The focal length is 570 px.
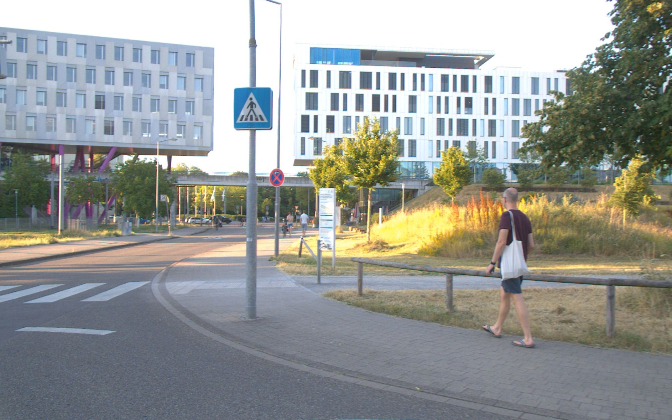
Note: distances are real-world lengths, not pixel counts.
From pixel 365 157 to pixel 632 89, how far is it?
15180 millimetres

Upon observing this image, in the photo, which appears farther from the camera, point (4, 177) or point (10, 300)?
point (4, 177)

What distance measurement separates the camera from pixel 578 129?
8681 mm

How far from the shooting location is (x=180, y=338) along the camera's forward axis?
7.48 metres

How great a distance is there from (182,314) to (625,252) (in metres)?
16.1

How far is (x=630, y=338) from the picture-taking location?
6693mm

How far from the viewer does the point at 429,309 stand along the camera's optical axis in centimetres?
897

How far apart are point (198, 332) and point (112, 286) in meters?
6.63

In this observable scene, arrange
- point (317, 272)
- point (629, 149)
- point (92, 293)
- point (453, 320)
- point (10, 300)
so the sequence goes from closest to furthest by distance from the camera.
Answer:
point (453, 320) < point (629, 149) < point (10, 300) < point (92, 293) < point (317, 272)

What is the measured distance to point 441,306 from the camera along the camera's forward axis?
9473 millimetres

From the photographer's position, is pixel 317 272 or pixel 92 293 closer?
pixel 92 293

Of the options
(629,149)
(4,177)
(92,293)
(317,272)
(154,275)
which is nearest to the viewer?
(629,149)

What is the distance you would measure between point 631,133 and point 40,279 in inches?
578

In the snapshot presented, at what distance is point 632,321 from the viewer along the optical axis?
8.10 m

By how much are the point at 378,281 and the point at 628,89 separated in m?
6.73

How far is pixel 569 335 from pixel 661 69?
456 cm

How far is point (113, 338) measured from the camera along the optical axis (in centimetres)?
749

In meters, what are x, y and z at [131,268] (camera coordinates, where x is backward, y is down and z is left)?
(-18.84, 1.81, 6.66)

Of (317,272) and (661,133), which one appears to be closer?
(661,133)

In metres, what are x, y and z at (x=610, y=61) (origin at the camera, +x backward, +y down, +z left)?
(-9.15, -2.26, -4.39)

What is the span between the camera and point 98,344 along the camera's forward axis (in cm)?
719

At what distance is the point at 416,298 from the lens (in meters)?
10.6

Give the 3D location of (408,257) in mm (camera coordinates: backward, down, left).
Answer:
(-20502, 1608, -2586)
